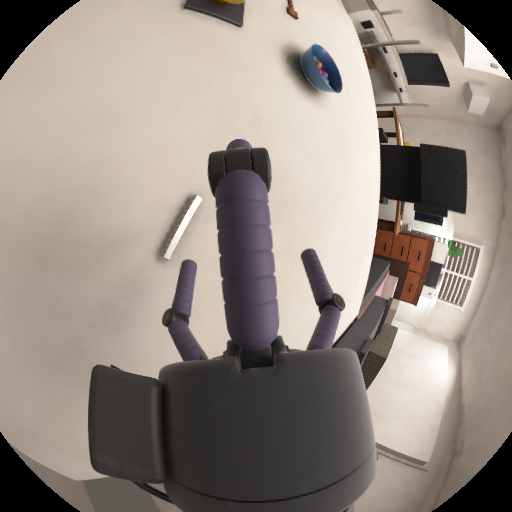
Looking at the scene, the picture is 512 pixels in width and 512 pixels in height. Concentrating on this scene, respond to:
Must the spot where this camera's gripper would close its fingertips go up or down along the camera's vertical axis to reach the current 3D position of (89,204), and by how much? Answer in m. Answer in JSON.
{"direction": "up", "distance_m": 0.029}

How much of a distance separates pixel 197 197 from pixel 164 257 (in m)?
0.070

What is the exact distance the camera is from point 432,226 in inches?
85.14

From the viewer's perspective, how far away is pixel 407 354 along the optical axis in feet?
6.285

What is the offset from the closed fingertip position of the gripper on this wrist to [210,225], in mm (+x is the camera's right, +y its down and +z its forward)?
(-46, -17, 78)

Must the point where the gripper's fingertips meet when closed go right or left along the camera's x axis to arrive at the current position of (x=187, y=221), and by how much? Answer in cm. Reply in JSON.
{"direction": "left", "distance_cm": 6.3}

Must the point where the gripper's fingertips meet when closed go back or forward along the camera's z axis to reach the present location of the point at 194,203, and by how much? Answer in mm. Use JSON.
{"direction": "forward", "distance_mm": 49}

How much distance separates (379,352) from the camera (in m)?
1.189

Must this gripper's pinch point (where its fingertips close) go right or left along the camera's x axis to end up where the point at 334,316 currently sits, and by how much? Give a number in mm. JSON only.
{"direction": "right", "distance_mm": 57}

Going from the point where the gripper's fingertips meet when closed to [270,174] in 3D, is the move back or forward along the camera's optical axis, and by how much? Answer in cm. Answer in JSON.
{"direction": "back", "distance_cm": 8.7}

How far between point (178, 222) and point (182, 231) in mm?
10

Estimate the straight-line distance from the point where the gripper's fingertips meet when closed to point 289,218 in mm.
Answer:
185

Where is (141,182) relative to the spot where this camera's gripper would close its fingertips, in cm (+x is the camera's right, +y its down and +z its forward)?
(-10.2, -5.2, 1.5)

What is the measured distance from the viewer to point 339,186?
0.401m

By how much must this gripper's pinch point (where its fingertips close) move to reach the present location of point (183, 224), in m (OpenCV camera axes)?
(-0.066, -0.014, 0.046)

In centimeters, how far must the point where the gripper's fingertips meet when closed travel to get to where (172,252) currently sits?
9.1

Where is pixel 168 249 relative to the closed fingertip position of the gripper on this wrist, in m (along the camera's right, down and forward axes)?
(-0.080, 0.011, 0.042)

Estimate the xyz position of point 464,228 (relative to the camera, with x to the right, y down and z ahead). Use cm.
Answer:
(345.2, -45.5, 166.7)

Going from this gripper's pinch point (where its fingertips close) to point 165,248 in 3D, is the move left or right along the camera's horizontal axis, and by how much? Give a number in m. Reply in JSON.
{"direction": "left", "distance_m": 0.084}
